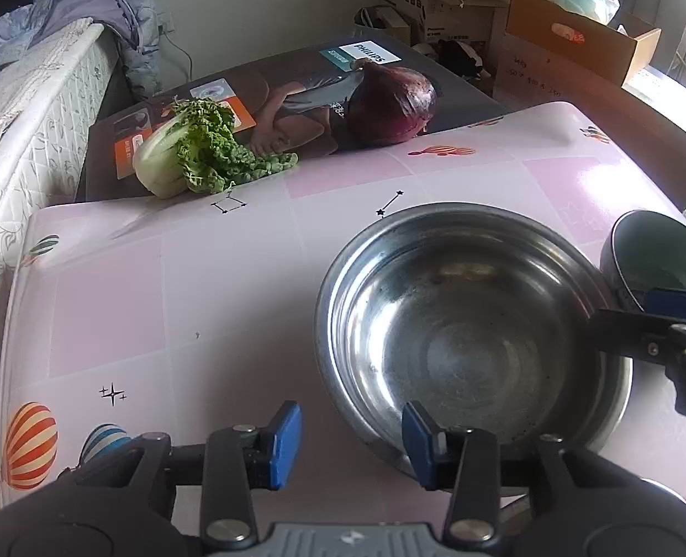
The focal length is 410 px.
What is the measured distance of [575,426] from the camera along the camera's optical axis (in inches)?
6.77

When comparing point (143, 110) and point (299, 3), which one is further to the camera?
point (299, 3)

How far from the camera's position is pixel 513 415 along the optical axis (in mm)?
202

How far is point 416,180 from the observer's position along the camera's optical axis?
12.73 inches

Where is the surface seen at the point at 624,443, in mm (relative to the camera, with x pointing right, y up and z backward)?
(170, -96, -191)

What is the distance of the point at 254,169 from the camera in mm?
378

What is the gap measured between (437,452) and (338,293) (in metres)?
0.121

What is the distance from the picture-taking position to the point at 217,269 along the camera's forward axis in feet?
0.918

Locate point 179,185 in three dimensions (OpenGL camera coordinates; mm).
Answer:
(-160, 94, -377)

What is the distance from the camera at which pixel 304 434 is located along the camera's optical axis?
0.208m

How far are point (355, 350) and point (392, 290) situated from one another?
0.045 meters

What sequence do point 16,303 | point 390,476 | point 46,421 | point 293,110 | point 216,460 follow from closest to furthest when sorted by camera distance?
point 216,460, point 390,476, point 46,421, point 16,303, point 293,110

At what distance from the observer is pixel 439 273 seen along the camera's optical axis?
9.34 inches

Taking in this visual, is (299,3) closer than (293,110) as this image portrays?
No

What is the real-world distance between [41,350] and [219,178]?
211 millimetres

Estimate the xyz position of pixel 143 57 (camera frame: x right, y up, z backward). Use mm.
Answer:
(-698, 796, -1181)

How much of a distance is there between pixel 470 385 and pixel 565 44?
831 mm

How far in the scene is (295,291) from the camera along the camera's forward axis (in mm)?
264

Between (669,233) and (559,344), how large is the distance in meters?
0.128

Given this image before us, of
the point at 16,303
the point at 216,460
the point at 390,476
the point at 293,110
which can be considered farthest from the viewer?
the point at 293,110

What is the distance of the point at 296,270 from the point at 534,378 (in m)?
0.165

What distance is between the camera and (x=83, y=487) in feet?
0.198

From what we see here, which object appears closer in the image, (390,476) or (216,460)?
(216,460)
